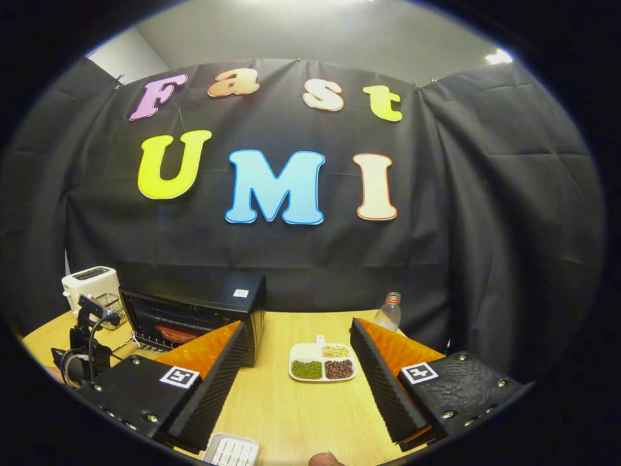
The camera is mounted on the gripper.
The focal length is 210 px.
Q: Which one is farther, camera-wise: the spot at (x=144, y=325) or the spot at (x=213, y=268)?
A: the spot at (x=213, y=268)
Q: Let me know the depth of the spot at (x=297, y=233). Round it.
A: 68 centimetres
Q: quick q: the spot at (x=213, y=300) farther from cam than the spot at (x=306, y=139)? Reply YES or NO.
A: NO
